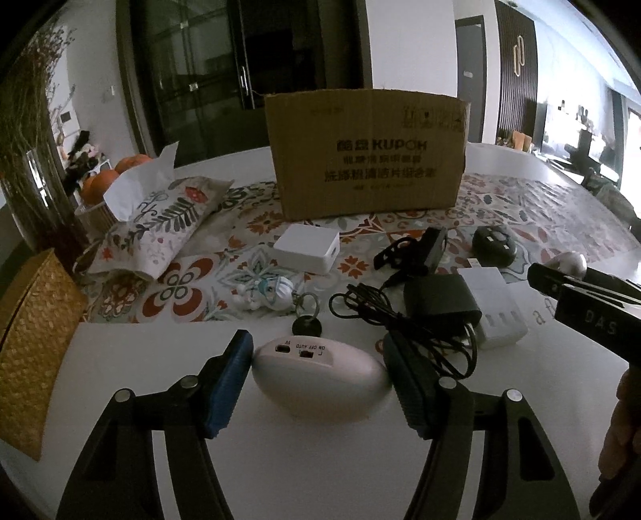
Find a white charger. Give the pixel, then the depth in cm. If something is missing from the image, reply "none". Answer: (307,248), 22.2 cm
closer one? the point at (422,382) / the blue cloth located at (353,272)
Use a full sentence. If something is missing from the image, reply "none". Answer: none
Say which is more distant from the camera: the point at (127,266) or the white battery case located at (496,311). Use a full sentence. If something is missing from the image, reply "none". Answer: Checking the point at (127,266) against the white battery case located at (496,311), the farther from the camera turns out to be the point at (127,266).
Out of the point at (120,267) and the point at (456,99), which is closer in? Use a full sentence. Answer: In the comparison between the point at (120,267) and the point at (456,99), the closer to the camera is the point at (456,99).
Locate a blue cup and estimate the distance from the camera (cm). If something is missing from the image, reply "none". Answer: none
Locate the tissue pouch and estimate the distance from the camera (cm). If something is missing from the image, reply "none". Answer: (159,225), 23.9 cm
